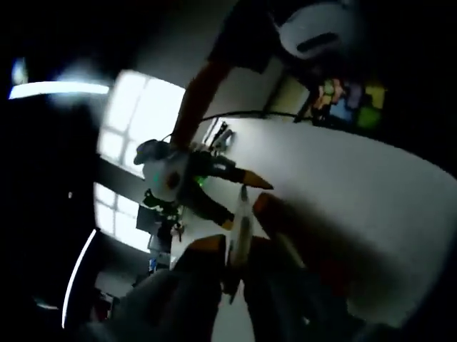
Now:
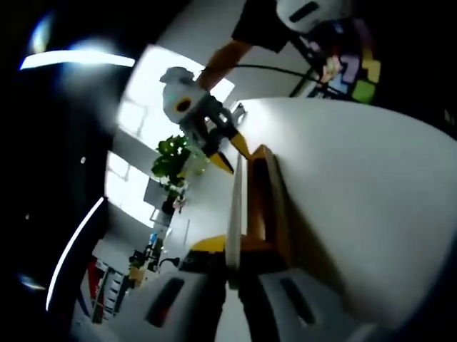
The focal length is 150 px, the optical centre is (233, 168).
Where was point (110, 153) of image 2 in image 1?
[96, 184]
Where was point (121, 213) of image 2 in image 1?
[115, 242]
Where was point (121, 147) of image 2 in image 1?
[106, 177]
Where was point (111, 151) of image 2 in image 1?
[97, 182]
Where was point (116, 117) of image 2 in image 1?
[97, 147]
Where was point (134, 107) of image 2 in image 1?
[114, 134]
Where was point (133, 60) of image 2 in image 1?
[107, 88]
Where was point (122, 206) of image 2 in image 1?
[116, 236]
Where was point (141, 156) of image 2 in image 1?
[127, 184]
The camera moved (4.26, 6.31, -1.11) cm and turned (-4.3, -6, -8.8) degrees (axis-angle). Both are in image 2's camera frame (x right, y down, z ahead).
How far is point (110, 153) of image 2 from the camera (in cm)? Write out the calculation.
Same point in image 1: (96, 184)
Lens distortion: too large to triangulate
Estimated depth ≈ 254.7 cm
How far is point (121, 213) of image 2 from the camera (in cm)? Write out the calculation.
Same point in image 1: (115, 242)
Lens distortion: too large to triangulate
Estimated depth ≈ 332.5 cm
